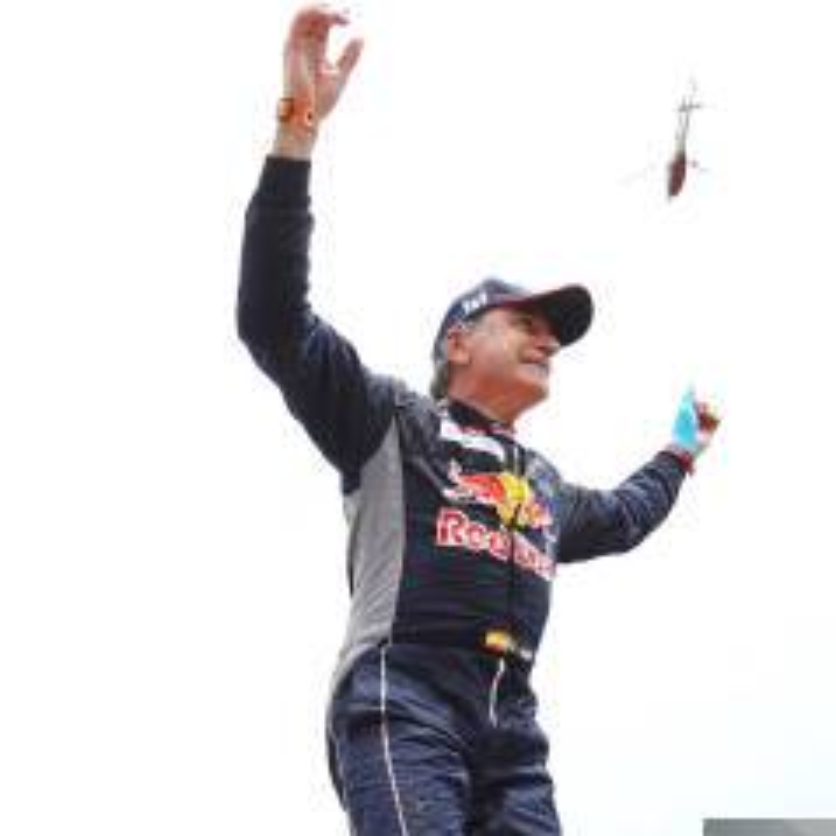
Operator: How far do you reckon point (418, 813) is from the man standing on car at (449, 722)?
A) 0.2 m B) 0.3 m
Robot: A
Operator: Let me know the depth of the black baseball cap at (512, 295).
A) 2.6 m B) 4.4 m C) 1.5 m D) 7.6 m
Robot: B
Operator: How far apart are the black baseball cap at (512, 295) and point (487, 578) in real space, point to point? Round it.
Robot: 0.5 m
